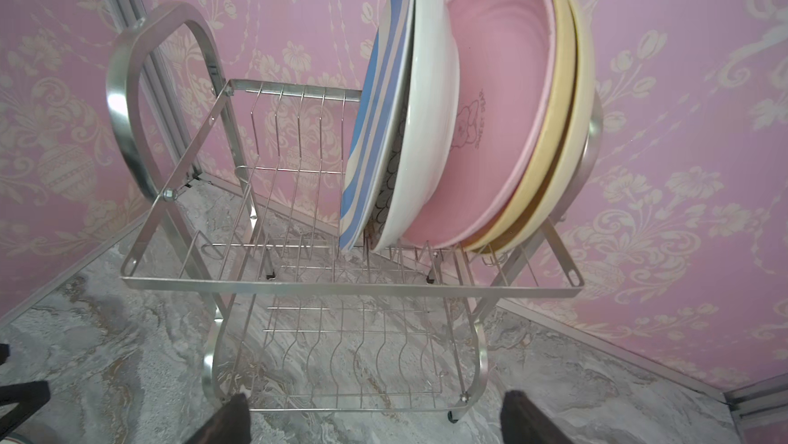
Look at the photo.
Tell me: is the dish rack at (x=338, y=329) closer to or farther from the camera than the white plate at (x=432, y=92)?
farther
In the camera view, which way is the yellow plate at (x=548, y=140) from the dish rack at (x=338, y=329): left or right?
right
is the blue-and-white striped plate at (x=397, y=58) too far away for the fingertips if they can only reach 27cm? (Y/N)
N
